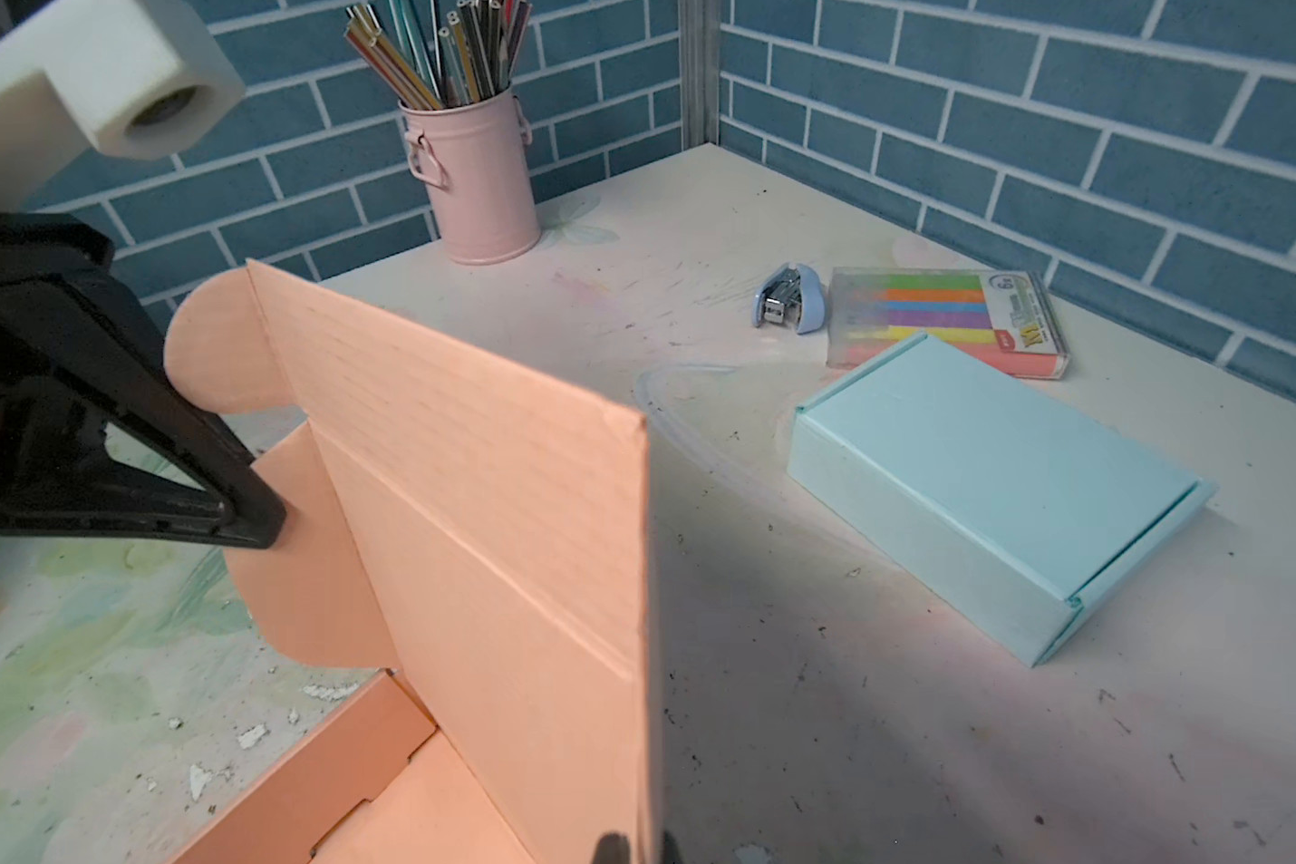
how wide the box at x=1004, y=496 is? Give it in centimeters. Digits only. 15.3
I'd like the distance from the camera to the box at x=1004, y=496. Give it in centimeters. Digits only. 27.5
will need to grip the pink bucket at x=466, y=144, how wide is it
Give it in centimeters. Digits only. 8.6
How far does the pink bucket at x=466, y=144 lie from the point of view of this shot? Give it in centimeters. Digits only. 49.2
